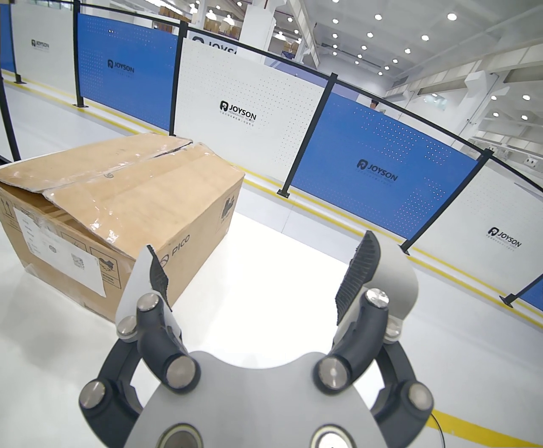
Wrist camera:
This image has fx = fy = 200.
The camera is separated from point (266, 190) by 87.8 in.
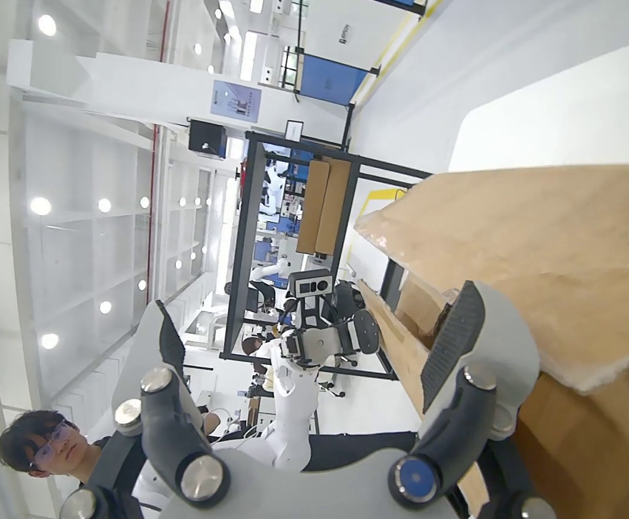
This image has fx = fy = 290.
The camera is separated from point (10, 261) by 121.5 in.
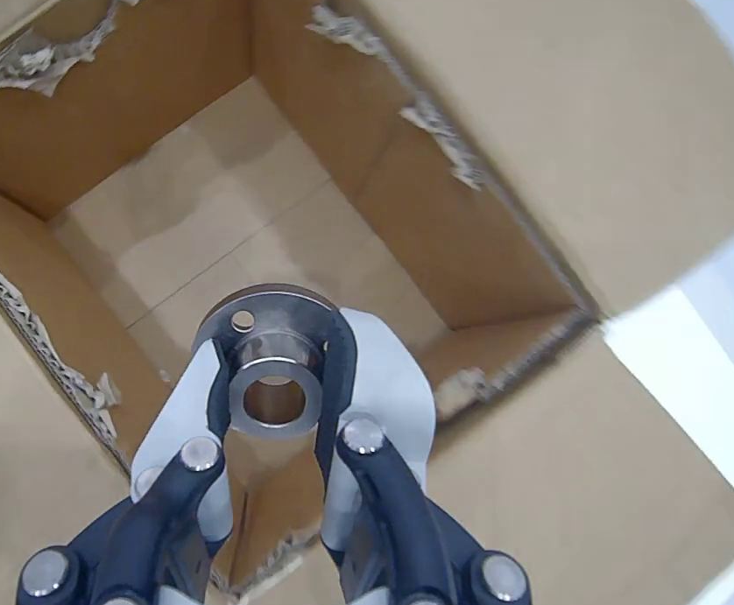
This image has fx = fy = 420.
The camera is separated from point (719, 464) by 17.5 in.
